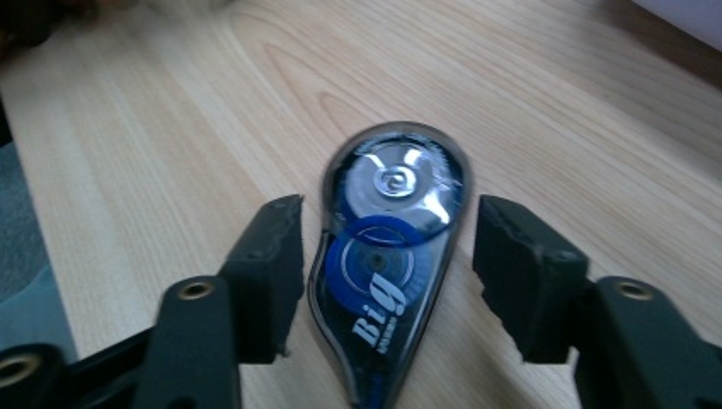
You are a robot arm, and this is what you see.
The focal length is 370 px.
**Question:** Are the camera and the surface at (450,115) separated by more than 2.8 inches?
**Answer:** yes

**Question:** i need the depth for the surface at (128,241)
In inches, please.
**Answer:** 5.6 inches

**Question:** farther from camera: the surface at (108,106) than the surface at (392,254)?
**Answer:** yes

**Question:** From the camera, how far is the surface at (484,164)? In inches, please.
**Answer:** 5.2 inches

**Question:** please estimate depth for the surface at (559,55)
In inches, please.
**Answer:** 6.0 inches

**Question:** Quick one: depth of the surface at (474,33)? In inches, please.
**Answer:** 6.5 inches

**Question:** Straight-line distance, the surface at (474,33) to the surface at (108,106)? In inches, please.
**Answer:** 7.1 inches

